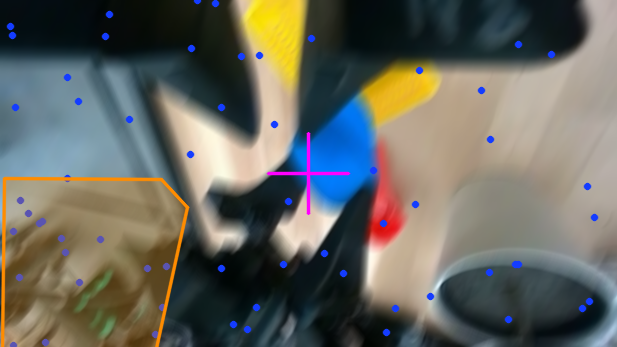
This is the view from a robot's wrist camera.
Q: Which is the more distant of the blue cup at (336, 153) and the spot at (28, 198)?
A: the spot at (28, 198)
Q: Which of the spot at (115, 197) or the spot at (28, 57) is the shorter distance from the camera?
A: The spot at (28, 57) is closer to the camera.
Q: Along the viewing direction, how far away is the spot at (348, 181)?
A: Somewhere near 0.6 ft.
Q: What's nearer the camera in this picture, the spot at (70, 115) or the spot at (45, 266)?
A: Looks like the spot at (70, 115).
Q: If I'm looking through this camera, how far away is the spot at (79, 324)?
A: Its depth is about 9.7 ft.
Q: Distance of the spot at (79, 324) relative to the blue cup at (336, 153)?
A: 12.6 ft
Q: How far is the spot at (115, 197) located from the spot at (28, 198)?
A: About 4.1 ft apart.
